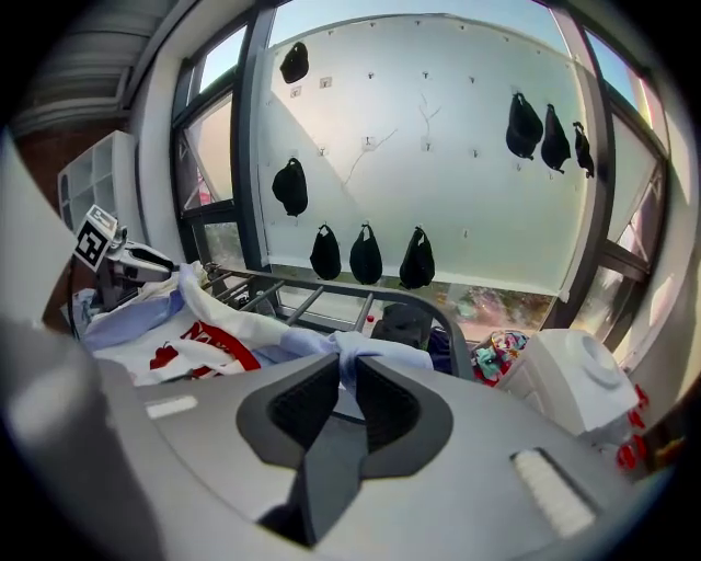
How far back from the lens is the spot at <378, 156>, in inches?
21.3 in.
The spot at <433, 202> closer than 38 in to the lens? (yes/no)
Yes.
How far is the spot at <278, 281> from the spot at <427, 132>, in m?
0.689 m.
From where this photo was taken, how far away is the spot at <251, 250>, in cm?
79.9 cm.
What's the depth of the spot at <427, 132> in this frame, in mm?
451 mm.
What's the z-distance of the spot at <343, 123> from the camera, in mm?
518 mm.
